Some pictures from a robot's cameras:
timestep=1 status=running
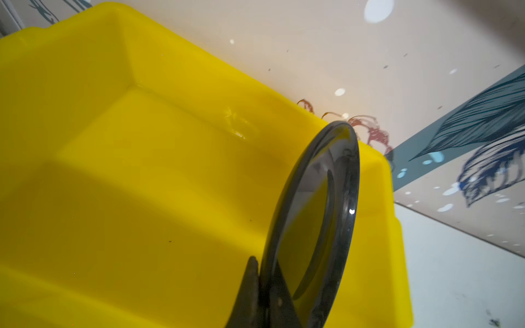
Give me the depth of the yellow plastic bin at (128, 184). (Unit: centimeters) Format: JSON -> {"estimate_cm": 20.5}
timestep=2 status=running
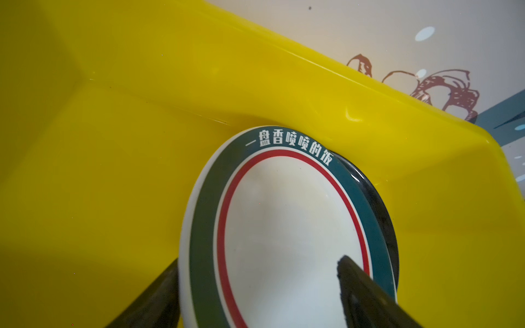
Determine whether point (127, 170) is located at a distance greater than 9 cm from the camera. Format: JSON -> {"estimate": true}
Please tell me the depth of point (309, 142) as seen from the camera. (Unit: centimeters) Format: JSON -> {"estimate_cm": 17.5}
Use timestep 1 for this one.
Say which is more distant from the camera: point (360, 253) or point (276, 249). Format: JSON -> {"estimate": "point (360, 253)"}
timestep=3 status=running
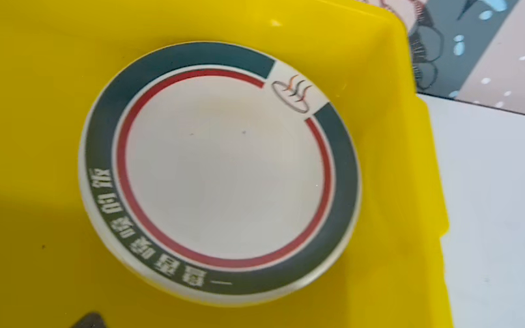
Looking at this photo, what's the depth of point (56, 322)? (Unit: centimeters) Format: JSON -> {"estimate_cm": 26.8}
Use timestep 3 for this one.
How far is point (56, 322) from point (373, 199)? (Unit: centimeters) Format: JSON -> {"estimate_cm": 19.0}
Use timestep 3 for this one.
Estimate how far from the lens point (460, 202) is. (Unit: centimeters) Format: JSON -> {"estimate_cm": 37.4}
